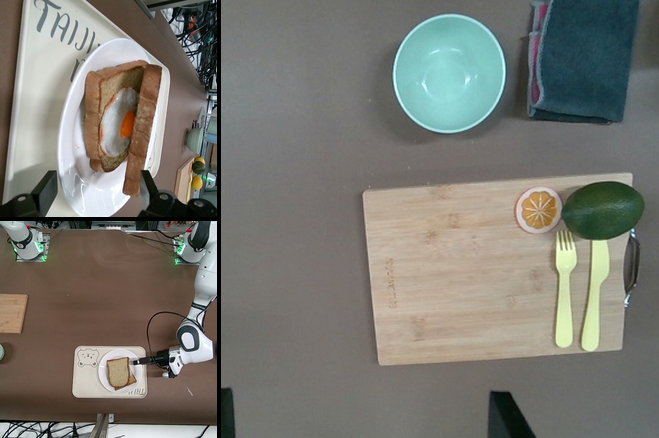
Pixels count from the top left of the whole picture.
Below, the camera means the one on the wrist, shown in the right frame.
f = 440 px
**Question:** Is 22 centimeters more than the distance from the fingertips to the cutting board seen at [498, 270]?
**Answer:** no

